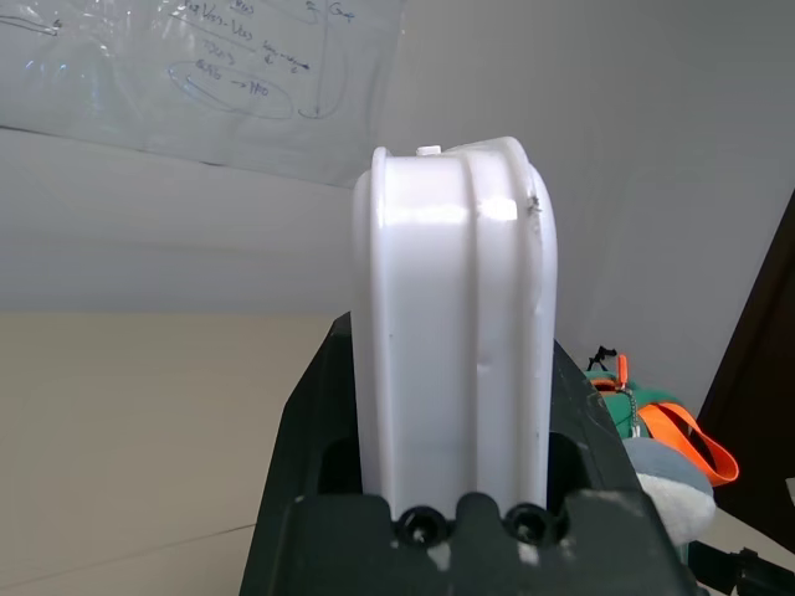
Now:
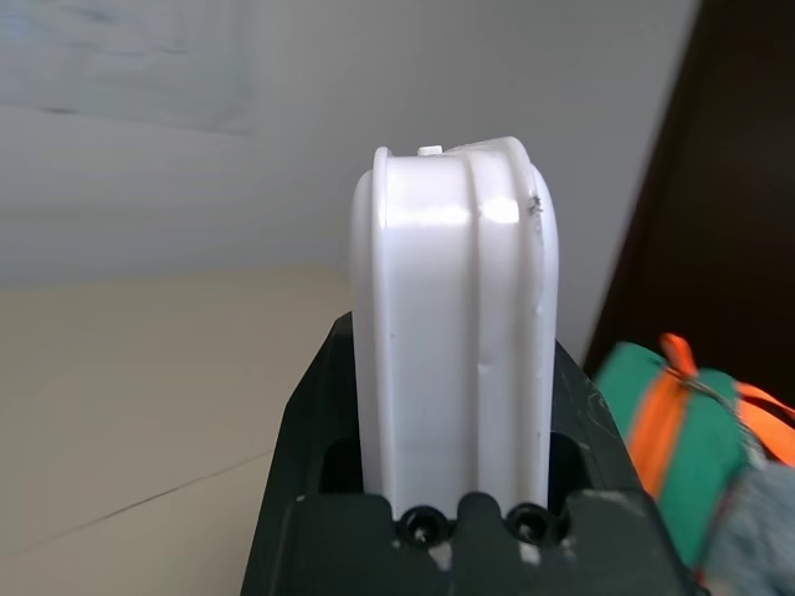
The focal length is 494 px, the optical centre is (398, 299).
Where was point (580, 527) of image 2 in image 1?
on the gripper
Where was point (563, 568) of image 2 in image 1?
on the gripper
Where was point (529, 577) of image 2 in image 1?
on the gripper
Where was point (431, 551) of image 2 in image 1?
on the gripper
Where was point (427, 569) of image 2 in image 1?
on the gripper
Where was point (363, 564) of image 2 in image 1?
on the gripper
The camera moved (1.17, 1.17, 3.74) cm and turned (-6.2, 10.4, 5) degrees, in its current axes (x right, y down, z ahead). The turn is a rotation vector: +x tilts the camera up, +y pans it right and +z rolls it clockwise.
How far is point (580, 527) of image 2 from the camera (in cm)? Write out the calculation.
In image 1: it moves with the camera, so can't triangulate
Depth: about 6.0 cm
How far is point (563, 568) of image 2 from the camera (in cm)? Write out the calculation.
In image 1: it moves with the camera, so can't triangulate
Depth: about 5.6 cm
